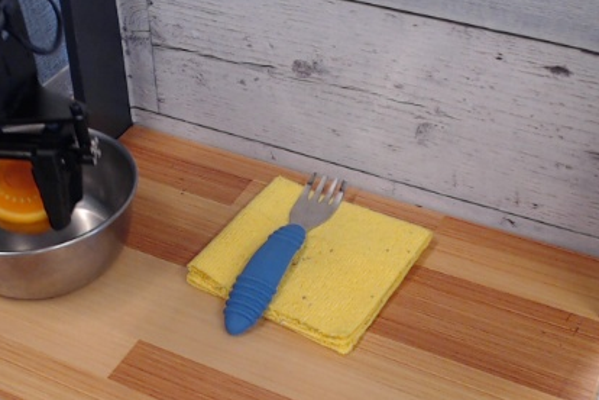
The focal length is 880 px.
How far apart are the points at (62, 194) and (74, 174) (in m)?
0.024
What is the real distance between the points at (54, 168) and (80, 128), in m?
0.024
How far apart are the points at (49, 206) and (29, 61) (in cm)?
7.1
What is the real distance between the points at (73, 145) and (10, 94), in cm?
3.7
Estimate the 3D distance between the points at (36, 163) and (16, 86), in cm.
3.8
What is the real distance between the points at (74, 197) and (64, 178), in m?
0.037
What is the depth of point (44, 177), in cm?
43.1
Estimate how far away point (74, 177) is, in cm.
45.9
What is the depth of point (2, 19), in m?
0.391
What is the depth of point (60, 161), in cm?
42.3
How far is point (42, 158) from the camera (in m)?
0.422
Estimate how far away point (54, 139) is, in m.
0.423
